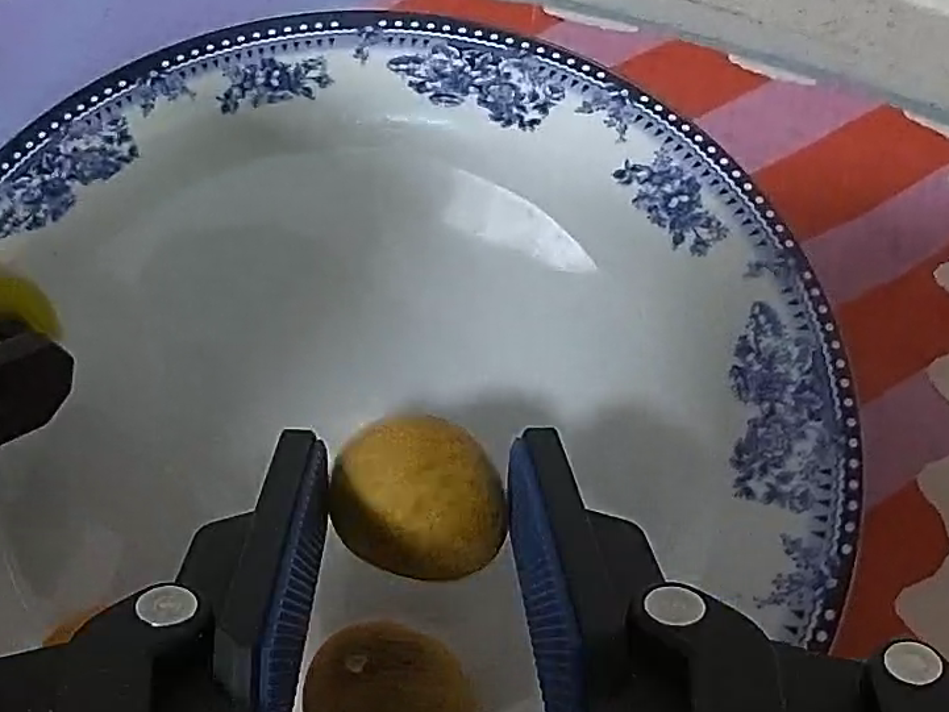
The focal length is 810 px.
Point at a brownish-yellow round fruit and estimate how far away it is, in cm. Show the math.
Location: (420, 496)
Endpoints: (418, 413), (418, 581)
Apparent size = 581 - 413 = 168 px
Actual size ≈ 2.5 cm
Depth = focal length × actual size / apparent size = 810 × 2.5 / 168 = 12.1 cm
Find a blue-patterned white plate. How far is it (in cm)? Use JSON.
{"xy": [789, 384], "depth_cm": 14.9}
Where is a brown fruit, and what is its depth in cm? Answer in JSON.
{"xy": [390, 703], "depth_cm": 11.0}
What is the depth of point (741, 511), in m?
0.137
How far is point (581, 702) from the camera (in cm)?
7.0
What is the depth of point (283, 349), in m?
0.170
